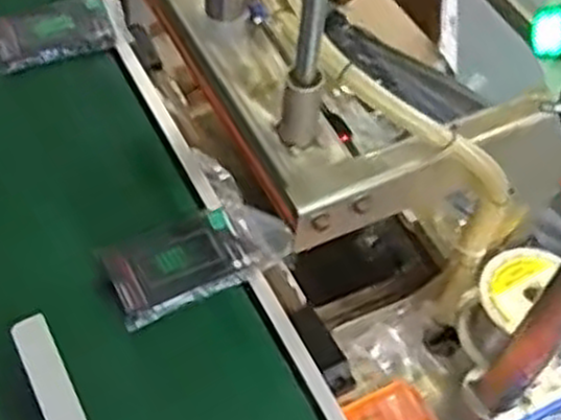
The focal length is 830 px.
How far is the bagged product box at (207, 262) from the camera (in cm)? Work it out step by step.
Edges: (113, 294), (278, 219)
Actual size ≈ 17.8 cm
Size in the image = √((278 - 113)² + (294 - 219)²) = 181 px
Distance from the camera = focal length · actual size / size in the image = 830 · 17.8 / 181 = 81.6 cm
